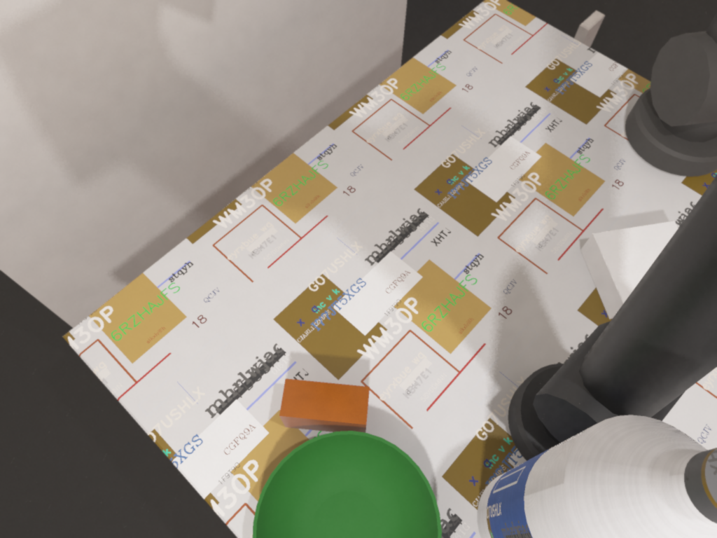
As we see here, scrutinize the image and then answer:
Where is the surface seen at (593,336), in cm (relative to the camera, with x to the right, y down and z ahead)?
(18.9, 5.4, 44.3)

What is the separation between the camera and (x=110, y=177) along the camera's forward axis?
28.10 inches

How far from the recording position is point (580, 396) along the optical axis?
0.396m

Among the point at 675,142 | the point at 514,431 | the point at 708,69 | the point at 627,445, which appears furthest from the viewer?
the point at 675,142

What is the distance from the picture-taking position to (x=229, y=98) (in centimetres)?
78.9

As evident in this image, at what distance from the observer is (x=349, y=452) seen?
1.634 feet

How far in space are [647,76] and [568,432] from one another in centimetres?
201.4

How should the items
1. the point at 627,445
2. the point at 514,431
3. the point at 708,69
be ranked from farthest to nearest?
1. the point at 708,69
2. the point at 514,431
3. the point at 627,445

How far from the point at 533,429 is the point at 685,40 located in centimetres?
44.0

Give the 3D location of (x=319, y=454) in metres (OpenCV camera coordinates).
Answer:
(-0.035, 0.167, 0.494)

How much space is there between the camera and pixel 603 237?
1.925 feet

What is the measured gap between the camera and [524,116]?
2.339 feet

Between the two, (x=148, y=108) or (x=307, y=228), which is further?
(x=148, y=108)

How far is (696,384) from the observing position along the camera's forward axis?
552 millimetres

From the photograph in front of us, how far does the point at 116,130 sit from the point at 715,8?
246.2 cm

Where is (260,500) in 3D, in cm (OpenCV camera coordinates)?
(-8.1, 19.3, 45.9)

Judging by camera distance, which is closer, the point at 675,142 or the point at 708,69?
the point at 708,69

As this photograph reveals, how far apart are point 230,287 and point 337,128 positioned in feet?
0.824

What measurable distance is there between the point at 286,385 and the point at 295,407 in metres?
0.022

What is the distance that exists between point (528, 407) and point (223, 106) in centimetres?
57.8

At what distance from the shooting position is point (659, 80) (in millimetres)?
633

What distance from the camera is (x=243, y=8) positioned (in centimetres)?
70.3
